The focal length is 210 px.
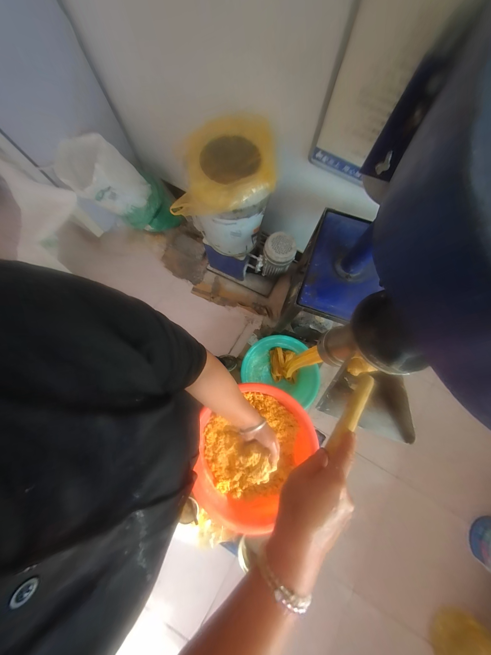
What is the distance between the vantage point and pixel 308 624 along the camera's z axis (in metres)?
1.211

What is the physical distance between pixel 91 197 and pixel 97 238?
465 millimetres

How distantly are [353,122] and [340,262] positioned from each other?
1.362 feet

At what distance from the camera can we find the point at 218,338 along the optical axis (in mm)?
1500

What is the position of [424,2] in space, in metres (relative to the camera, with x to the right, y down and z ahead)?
(0.360, -0.653, 0.423)

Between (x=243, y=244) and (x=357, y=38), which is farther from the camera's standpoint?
(x=243, y=244)

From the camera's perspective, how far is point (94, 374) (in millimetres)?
165

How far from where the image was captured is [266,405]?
31.30 inches

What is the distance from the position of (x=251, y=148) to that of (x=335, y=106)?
0.280 meters

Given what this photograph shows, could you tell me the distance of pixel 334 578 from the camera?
1264 mm

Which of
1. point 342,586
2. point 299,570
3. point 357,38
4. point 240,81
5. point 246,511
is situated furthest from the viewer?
point 342,586

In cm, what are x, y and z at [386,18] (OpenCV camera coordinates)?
(28.9, -63.2, 43.0)

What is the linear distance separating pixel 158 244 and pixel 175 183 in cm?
44.3

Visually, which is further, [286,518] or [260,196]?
[260,196]

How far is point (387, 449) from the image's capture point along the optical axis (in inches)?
57.25

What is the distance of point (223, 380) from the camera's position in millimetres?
425

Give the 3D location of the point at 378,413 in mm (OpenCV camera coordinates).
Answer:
(233, 150, 368)

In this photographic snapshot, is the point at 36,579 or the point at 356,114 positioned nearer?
the point at 36,579

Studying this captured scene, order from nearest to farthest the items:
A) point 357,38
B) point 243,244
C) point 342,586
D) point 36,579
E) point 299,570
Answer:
point 36,579, point 299,570, point 357,38, point 243,244, point 342,586

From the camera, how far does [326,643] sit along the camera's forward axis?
114.2 centimetres

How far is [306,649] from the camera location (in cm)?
114.9

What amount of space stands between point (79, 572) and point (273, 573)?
6.61 inches

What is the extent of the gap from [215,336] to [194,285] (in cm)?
42.4
